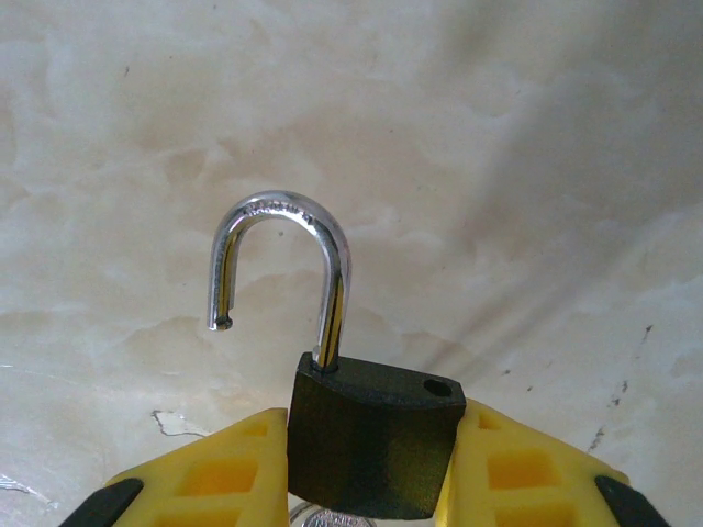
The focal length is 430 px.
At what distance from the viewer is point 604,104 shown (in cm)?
9.8

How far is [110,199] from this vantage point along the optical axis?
0.101 m

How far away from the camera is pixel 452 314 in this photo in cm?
10.9

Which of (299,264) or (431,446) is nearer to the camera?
(431,446)

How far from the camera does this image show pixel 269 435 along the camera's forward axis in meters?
0.078

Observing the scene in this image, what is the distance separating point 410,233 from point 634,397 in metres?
0.076

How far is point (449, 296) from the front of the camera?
0.107 m

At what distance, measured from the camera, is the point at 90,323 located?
0.108 meters

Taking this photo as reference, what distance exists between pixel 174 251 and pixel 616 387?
119mm

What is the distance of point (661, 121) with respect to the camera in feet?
0.324

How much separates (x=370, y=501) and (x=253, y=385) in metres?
0.044

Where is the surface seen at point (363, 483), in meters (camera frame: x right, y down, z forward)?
(0.002, 0.041, 0.081)

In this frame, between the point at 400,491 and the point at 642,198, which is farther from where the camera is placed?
the point at 642,198

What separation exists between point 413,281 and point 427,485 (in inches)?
1.89

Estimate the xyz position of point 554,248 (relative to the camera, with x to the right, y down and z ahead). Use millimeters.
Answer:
(49, -5, 105)

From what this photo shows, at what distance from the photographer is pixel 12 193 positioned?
0.100 metres

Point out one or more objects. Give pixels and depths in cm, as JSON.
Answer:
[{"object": "padlock", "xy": [374, 445], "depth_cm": 7.9}, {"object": "shackle", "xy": [288, 209], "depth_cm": 8.3}]
